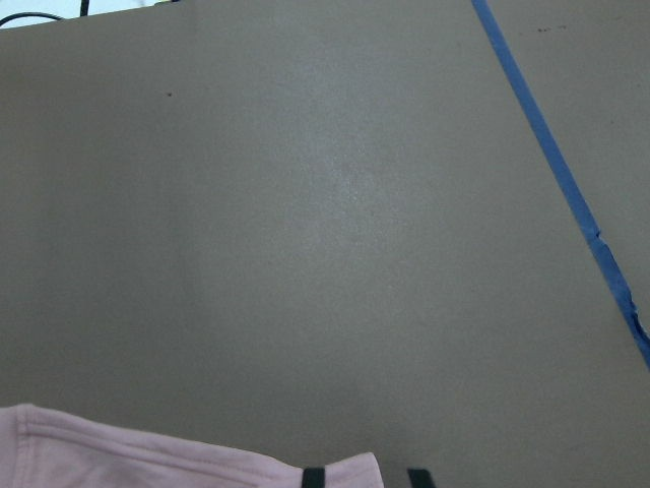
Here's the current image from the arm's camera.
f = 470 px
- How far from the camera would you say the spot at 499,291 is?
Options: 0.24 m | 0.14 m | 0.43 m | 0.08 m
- 0.24 m
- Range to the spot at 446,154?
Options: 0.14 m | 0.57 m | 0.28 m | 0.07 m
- 0.28 m
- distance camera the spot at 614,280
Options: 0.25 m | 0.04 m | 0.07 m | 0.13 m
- 0.25 m
